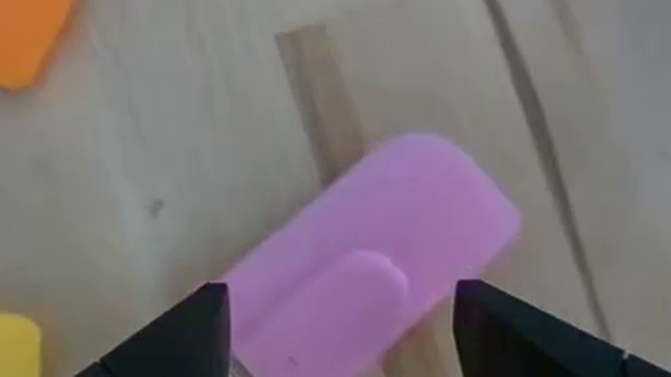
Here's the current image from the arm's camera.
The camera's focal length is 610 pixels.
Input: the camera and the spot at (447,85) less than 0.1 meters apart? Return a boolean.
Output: False
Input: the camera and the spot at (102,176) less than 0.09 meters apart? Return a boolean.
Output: False
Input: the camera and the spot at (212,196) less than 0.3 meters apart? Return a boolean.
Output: True
